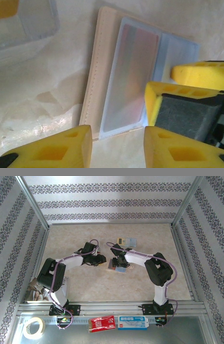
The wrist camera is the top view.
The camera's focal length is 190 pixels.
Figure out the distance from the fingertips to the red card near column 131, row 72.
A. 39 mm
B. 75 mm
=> B.
